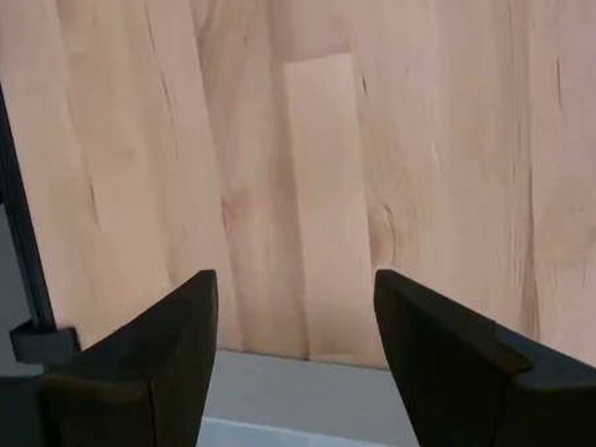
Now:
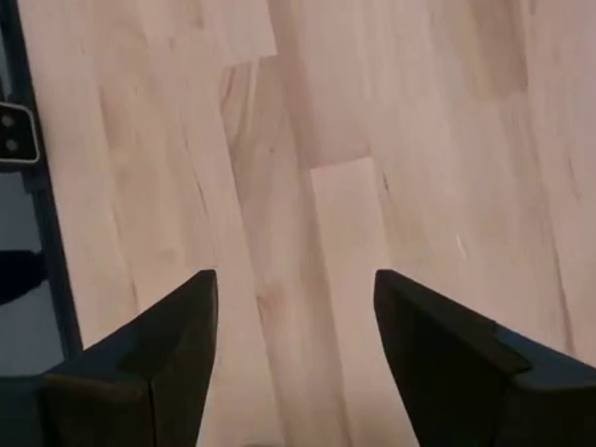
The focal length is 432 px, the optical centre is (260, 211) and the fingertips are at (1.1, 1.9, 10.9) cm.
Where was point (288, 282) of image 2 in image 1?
[254, 186]
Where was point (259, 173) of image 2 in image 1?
[229, 65]
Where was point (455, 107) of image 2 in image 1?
out of view
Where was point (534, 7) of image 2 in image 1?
out of view
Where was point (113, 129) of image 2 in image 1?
[67, 7]
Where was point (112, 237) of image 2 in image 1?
[67, 132]
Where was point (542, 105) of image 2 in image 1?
out of view
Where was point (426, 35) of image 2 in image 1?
out of view
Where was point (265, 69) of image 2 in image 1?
out of view
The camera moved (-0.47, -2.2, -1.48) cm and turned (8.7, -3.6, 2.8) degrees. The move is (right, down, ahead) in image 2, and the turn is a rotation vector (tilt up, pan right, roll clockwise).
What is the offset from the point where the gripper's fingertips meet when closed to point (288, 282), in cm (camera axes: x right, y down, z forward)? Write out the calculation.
Same point in image 1: (254, 186)
Lens distortion: small
Corrected for the turn = (254, 186) rotated by (-8.7, 3.6, -2.8) degrees = (282, 251)
Disparity in y = 251 - 282 = -31 px
Pixels from centre = 251 - 211 = 40 px
Depth = (focal length × move down - pixels from centre × move ahead) / disparity = (432 × (-2.2) - 40 × (-1.48)) / (-31) = (-950.4 - (-59.2)) / (-31) = -891.2 / (-31) = 28.7 cm
Right of the camera = (x - centre x) × depth / focal length = (288 - 260) × 28.7 / 432 = 1.9 cm
Down from the camera = (y - centre y) × depth / focal length = (282 - 211) × 28.7 / 432 = 4.7 cm
From the fingertips = (right, down, depth) - fingertips = (1.9, 4.7, 28.7) - (1.1, 1.9, 10.9) = (0.8, 2.8, 17.8) cm
Between the fingers? no
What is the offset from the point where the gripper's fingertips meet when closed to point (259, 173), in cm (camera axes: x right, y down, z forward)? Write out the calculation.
Same point in image 1: (229, 65)
Lens distortion: small
Corrected for the turn = (229, 65) rotated by (-8.7, 3.6, -2.8) degrees = (252, 136)
Disparity in y = 136 - 173 = -37 px
Pixels from centre = 136 - 211 = -75 px
Depth = (focal length × move down - pixels from centre × move ahead) / disparity = (432 × (-2.2) - (-75) × (-1.48)) / (-37) = (-950.4 - 111) / (-37) = -1061.4 / (-37) = 28.7 cm
Right of the camera = (x - centre x) × depth / focal length = (259 - 260) × 28.7 / 432 = -0.1 cm
Down from the camera = (y - centre y) × depth / focal length = (173 - 211) × 28.7 / 432 = -2.5 cm
From the fingertips = (right, down, depth) - fingertips = (-0.1, -2.5, 28.7) - (1.1, 1.9, 10.9) = (-1.2, -4.4, 17.8) cm
Between the fingers? no
